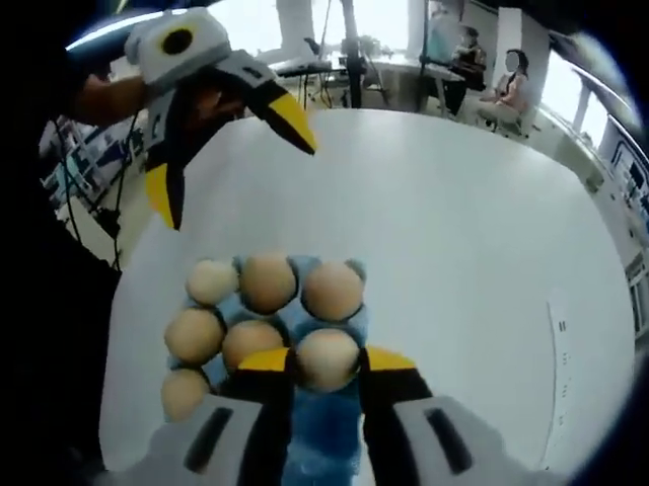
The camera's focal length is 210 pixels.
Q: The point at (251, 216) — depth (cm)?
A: 23.6
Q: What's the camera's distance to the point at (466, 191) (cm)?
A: 24.0
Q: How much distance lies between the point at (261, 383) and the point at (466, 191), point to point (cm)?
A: 30.6
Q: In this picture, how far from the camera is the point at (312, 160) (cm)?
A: 29.2
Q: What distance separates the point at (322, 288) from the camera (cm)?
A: 13.2
